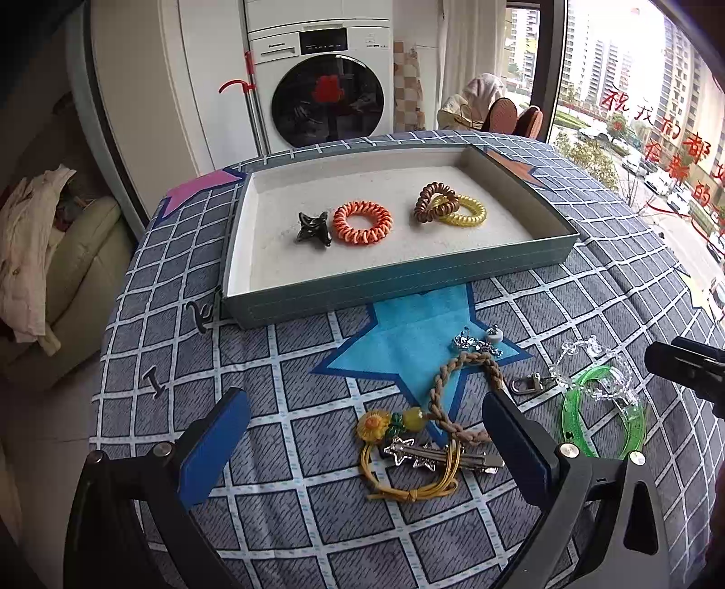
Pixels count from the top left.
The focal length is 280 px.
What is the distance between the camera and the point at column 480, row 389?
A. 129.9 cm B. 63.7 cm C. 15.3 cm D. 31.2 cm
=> C.
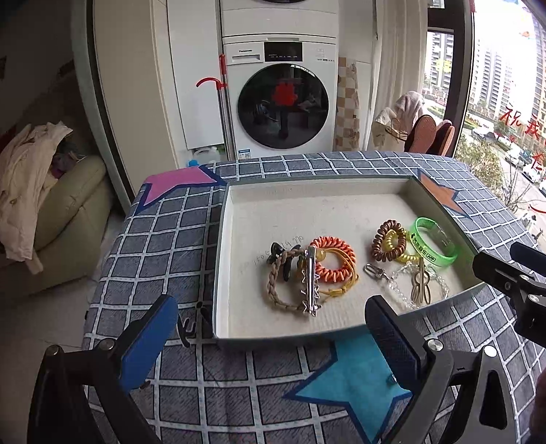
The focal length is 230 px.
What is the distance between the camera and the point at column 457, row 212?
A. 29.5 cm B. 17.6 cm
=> A.
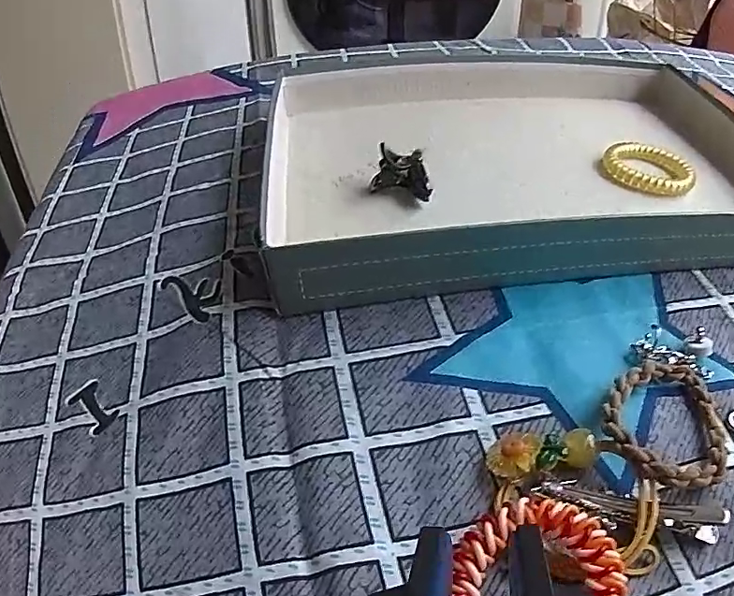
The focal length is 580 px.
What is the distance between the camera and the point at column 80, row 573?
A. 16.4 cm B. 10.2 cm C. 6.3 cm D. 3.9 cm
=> A.
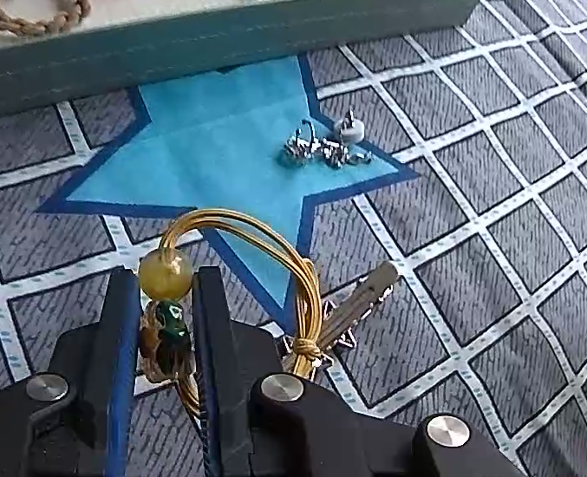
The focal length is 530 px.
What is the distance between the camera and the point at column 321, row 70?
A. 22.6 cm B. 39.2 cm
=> A.
